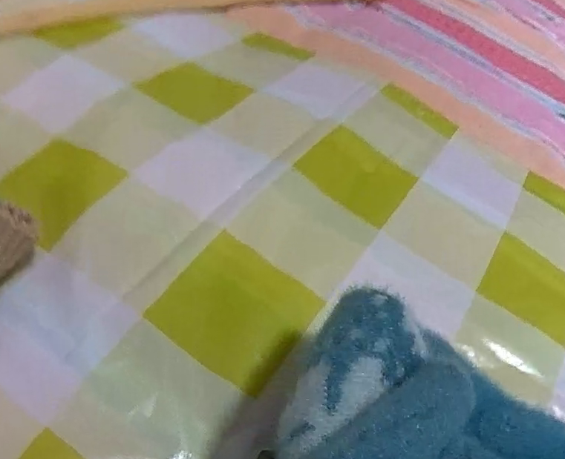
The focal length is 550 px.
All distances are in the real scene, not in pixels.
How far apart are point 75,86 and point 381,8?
292 mm

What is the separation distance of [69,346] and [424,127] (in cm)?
25.3

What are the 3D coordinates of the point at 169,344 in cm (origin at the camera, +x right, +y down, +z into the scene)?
(-4.4, 4.3, 20.8)

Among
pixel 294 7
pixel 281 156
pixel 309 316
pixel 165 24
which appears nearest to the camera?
pixel 309 316

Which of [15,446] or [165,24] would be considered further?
[165,24]

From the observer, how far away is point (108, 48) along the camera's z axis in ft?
1.11

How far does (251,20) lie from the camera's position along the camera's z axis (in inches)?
16.26

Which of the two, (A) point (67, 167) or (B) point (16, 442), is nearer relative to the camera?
(B) point (16, 442)

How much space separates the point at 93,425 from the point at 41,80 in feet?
0.70

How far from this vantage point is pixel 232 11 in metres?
0.42

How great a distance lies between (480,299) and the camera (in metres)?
0.26

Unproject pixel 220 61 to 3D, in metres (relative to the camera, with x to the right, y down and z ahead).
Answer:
(-0.042, -0.112, 0.355)

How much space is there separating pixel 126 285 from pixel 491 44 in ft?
1.33

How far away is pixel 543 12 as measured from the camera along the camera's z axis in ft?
1.83

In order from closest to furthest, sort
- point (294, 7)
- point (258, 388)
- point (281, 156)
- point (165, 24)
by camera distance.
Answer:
point (258, 388)
point (281, 156)
point (165, 24)
point (294, 7)

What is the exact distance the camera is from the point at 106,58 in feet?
1.07

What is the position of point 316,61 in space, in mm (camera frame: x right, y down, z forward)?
(22, -119, 379)

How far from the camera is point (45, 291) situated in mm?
212

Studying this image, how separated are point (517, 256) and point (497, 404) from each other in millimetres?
111

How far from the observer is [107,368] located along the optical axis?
0.644 ft

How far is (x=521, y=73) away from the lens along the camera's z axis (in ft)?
1.47

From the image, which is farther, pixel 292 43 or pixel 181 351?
pixel 292 43

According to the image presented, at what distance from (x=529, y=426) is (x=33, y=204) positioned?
23.8 centimetres
